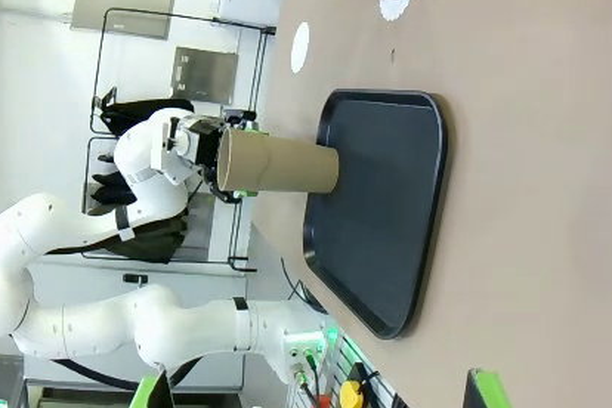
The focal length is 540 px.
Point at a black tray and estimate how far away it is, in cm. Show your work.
Location: (367, 231)
Opposite edges: (356, 313), (390, 92)
Size in pixels = √((390 − 356)² + (313 − 92)²) = 224 px
Physical size ≈ 26.3 cm
Distance = focal length × physical size / size in pixels = 540 × 26.3 / 224 = 63.4 cm
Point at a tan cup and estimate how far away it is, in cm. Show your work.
Location: (255, 161)
Opposite edges: (277, 189), (278, 137)
Size in pixels = √((278 − 277)² + (189 − 137)²) = 52 px
Physical size ≈ 6.9 cm
Distance = focal length × physical size / size in pixels = 540 × 6.9 / 52 = 71.7 cm
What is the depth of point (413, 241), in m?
0.542
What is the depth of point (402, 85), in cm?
58.5
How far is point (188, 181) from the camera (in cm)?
96.2
